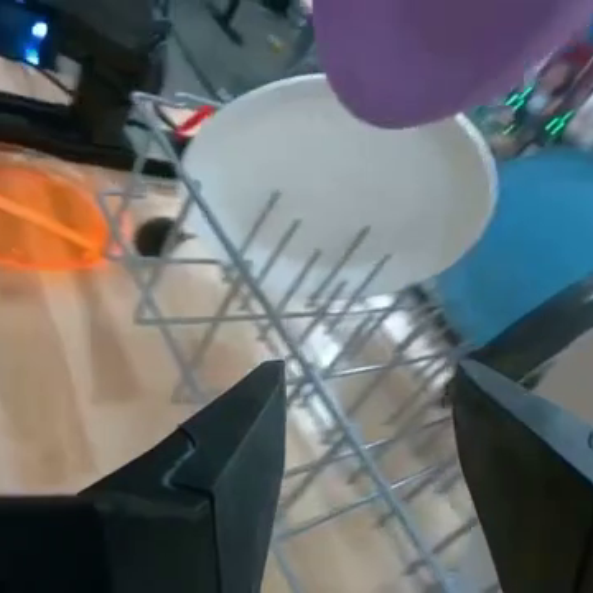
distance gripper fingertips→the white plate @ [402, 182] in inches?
Approx. 11.5 inches
